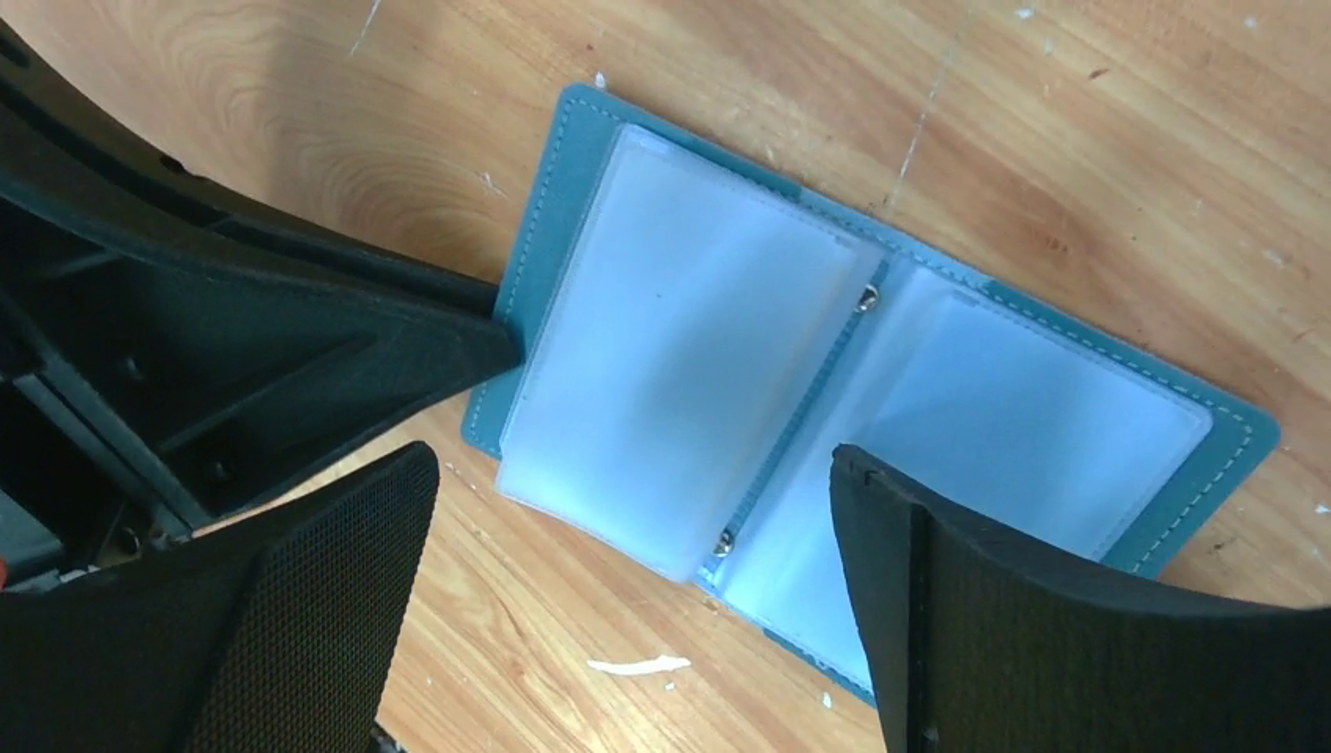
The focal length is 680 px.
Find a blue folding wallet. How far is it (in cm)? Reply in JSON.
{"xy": [746, 328], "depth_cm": 14.7}
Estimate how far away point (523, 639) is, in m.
0.214
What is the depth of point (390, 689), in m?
0.245
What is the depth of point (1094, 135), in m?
0.127
